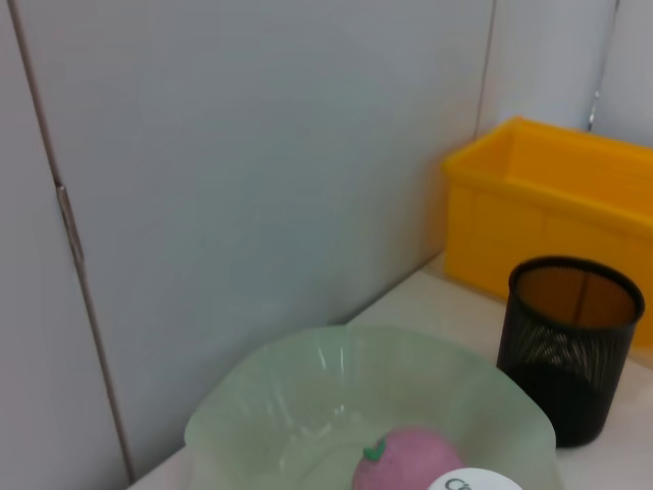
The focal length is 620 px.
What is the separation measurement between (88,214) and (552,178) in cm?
45.3

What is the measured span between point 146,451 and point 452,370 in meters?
0.213

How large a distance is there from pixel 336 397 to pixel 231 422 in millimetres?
82

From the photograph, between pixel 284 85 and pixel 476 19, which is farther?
pixel 476 19

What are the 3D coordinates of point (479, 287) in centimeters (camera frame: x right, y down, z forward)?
(14.8, 3.7, 57.8)

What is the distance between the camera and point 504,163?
62.3 centimetres

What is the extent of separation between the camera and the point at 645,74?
2.770 ft

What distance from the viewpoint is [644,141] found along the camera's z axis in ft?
2.882

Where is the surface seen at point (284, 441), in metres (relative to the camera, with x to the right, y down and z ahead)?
(-0.024, 0.130, 0.417)

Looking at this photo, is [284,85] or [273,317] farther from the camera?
[273,317]

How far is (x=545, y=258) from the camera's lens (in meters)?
0.438

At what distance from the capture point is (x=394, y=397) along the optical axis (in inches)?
17.17

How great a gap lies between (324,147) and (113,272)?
173mm

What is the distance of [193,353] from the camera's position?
0.419m

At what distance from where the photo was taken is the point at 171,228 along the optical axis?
0.365 metres

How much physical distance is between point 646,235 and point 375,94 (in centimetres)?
21.8

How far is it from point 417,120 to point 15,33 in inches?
12.87

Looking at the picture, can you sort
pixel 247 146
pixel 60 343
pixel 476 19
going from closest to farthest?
pixel 60 343 < pixel 247 146 < pixel 476 19

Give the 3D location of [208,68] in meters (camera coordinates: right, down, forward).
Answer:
(-0.061, -0.098, 0.343)

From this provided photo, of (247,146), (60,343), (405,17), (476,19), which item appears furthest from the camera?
(476,19)

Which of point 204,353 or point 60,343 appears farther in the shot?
point 204,353

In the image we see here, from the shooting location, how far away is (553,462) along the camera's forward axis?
0.349 metres

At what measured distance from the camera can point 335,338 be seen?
0.440 metres
